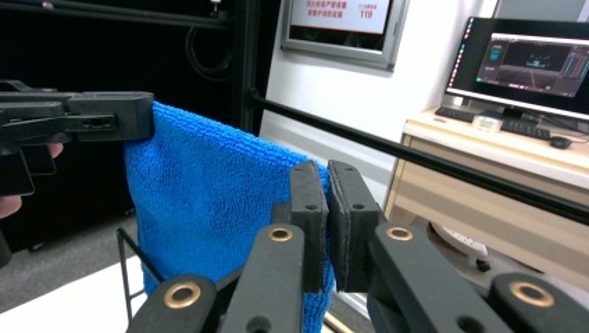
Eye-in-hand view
measured depth of the surface at (195, 163) (centimeters): 16.9
depth at the surface at (231, 40) (centimeters): 143.9
camera-to-surface at (147, 143) distance (centimeters): 18.3
farther-by the surface at (170, 268) vs the surface at (18, 194) (centimeters): 4.9
shallower of the surface at (138, 107) and the surface at (307, 196): surface at (307, 196)
distance between the surface at (170, 268) and the surface at (138, 107) (centimeters): 11.6
